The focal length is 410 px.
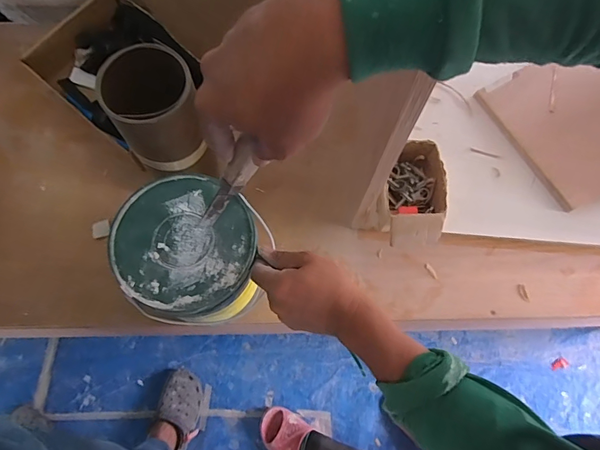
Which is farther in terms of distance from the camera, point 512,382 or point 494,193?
point 512,382

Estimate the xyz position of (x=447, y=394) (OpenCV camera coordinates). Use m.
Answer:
(0.132, 0.152, 0.370)

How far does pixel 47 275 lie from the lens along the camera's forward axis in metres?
0.660

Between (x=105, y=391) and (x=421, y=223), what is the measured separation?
1.031m

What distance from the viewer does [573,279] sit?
693 millimetres

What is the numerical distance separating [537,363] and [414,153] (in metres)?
0.908

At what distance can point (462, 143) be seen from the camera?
75.0 cm

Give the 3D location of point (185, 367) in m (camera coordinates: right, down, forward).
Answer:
(-0.332, 0.412, 1.194)

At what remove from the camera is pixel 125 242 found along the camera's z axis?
0.486 metres

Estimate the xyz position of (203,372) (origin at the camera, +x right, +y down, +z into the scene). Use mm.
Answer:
(-280, 428, 1196)

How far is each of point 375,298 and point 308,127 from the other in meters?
0.481

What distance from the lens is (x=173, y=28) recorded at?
716mm

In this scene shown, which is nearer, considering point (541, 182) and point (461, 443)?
point (461, 443)

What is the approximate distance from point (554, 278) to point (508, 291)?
0.276 feet

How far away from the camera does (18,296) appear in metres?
0.642

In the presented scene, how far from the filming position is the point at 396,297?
0.676 metres

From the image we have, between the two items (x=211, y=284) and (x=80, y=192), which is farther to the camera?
(x=80, y=192)

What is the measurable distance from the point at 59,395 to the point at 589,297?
4.268ft

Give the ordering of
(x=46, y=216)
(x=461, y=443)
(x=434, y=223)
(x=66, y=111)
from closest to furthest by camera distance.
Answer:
1. (x=461, y=443)
2. (x=434, y=223)
3. (x=46, y=216)
4. (x=66, y=111)

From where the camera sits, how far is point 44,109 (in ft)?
2.549

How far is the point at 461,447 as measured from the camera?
13.81 inches

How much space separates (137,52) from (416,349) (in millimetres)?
479

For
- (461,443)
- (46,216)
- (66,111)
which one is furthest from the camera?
(66,111)
